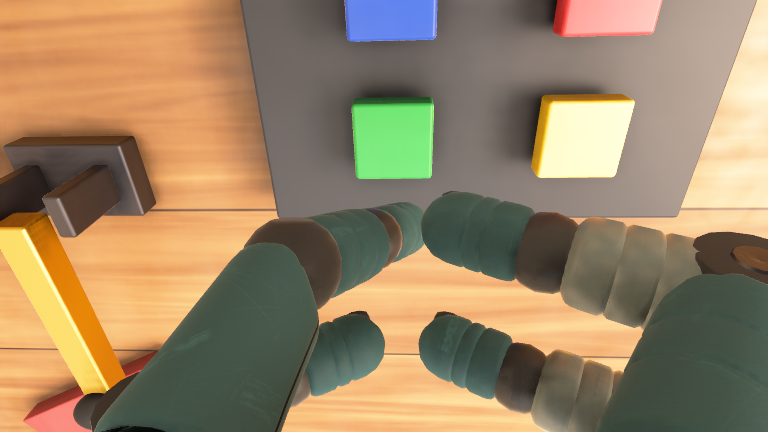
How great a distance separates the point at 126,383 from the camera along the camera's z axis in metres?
0.09

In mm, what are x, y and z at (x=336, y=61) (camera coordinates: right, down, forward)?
(-24, -78, 214)

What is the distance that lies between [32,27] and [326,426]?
1.262 ft

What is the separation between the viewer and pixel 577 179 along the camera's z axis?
24.1 cm

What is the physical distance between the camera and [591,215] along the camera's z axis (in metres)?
0.25

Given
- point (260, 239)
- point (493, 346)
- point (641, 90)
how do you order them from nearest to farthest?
point (260, 239) → point (493, 346) → point (641, 90)

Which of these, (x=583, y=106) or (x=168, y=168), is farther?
(x=168, y=168)

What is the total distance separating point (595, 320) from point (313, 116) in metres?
0.27

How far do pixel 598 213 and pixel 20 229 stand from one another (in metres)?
0.32

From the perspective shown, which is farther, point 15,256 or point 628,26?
point 15,256

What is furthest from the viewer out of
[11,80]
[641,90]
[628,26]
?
[11,80]

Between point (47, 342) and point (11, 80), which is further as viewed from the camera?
point (47, 342)

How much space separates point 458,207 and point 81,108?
277 mm

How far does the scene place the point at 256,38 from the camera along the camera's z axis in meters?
0.21

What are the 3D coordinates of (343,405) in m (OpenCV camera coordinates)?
(-0.038, 0.177, 0.397)

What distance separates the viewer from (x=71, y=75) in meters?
0.25

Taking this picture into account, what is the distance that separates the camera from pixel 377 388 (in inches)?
15.09

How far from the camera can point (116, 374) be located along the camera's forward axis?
0.29m

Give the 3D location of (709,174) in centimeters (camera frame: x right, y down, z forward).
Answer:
(20.5, -2.6, 26.8)

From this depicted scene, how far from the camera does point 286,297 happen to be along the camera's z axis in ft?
0.21

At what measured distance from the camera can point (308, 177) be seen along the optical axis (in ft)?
0.81

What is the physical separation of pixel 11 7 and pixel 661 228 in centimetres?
41.8

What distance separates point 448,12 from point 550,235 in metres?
0.16
